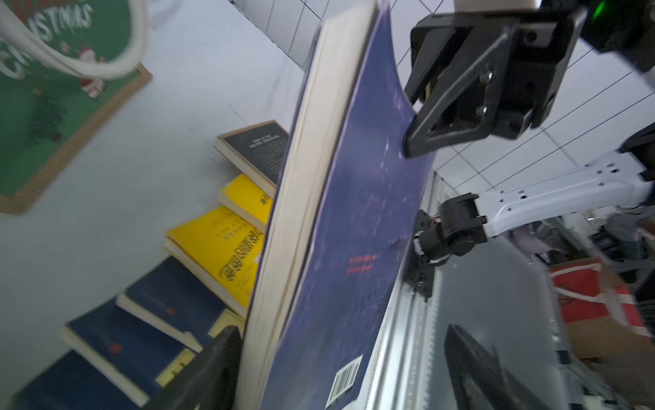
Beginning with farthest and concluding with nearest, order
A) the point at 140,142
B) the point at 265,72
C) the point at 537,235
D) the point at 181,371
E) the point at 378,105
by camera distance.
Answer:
1. the point at 537,235
2. the point at 265,72
3. the point at 140,142
4. the point at 378,105
5. the point at 181,371

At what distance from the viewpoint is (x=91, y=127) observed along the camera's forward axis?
0.936ft

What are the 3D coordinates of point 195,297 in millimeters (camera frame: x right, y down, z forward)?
(-147, 88, 235)

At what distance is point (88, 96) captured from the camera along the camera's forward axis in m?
0.274

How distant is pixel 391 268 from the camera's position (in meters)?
0.180

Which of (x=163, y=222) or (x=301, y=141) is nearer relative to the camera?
(x=301, y=141)

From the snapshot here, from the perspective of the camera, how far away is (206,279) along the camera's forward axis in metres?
0.245

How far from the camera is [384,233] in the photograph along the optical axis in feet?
0.504

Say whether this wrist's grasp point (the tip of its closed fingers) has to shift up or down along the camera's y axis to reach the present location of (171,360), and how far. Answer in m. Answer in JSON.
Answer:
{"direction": "down", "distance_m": 0.077}

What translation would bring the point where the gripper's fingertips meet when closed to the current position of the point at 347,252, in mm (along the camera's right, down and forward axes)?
(4, -29, 17)

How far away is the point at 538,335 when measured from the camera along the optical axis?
595 mm

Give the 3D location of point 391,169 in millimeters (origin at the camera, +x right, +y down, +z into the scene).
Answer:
(30, -19, 131)

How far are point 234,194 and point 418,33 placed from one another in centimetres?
26.2

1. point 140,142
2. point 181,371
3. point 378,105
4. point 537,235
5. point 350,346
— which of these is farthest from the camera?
point 537,235

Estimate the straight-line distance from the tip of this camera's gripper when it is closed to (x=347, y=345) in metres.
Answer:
0.069

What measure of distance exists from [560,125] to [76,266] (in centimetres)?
86.6

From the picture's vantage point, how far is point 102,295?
0.756 feet

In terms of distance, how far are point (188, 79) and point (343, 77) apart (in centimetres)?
45.1

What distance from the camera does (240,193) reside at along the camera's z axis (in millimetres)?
313

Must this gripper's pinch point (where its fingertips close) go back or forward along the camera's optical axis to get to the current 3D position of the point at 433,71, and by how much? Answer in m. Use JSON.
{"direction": "forward", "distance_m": 0.056}

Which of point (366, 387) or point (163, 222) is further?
point (366, 387)

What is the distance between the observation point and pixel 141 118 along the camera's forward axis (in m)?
0.331

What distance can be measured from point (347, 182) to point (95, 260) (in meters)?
0.301

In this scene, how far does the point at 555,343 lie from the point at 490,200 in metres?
0.530

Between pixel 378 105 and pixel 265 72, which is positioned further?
pixel 265 72

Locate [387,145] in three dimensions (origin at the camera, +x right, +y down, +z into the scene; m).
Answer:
(0.025, -0.029, 0.117)

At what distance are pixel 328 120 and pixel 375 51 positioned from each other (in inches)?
1.25
